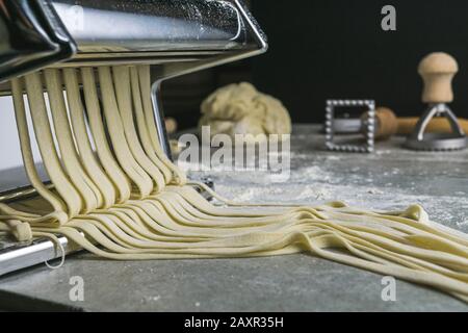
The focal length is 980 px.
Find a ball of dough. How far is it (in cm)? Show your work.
Position in the image: (243, 112)
Edges: (201, 107), (290, 119)
Apparent size = √((290 − 201)² + (119 − 107)²) = 90 px
Actual size ≈ 11.3 cm
Depth = focal length × actual size / apparent size = 980 × 11.3 / 90 = 123.0 cm
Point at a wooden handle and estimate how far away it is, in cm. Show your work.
Position in the image: (438, 77)
Edges: (436, 103), (439, 52)
Apparent size = √((439 − 436)² + (103 − 52)²) = 51 px
Actual size ≈ 6.1 cm
Depth = focal length × actual size / apparent size = 980 × 6.1 / 51 = 117.2 cm
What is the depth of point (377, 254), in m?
0.755
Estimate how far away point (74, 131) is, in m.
0.819
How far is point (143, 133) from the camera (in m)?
0.872
